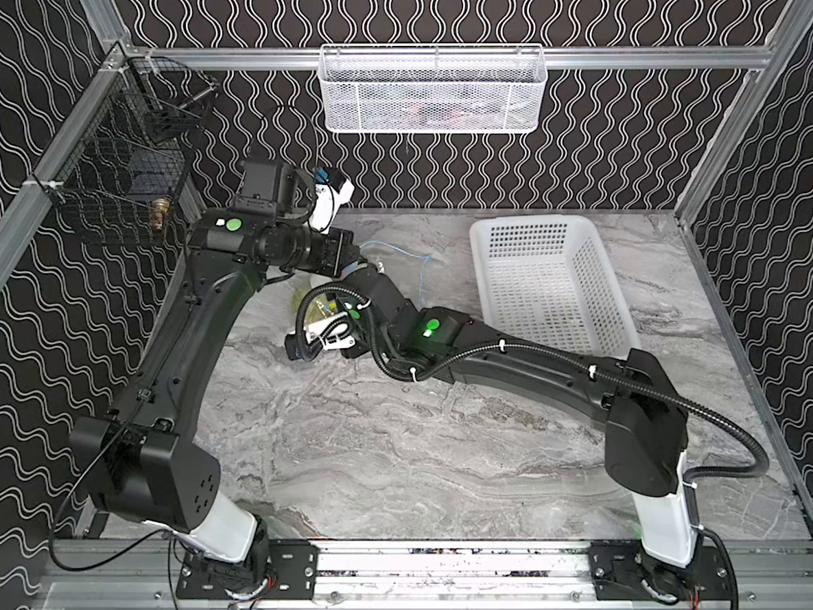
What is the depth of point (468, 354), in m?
0.553
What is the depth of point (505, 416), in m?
0.916
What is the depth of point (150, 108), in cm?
99.5
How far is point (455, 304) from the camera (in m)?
1.074
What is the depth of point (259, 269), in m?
0.552
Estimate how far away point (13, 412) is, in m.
0.699
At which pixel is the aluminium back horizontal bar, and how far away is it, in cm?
(136, 56), 92.7 cm
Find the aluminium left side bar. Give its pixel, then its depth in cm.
(10, 226), 66.6 cm
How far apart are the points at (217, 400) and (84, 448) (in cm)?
53.4
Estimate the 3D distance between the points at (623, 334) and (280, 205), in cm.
64.7
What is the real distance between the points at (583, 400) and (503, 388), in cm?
8.7
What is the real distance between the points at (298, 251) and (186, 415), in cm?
23.3
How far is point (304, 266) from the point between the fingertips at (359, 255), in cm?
12.8
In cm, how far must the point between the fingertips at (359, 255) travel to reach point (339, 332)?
13.9
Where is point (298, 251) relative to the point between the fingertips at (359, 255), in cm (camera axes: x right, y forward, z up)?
-6.2, -13.5, 0.3
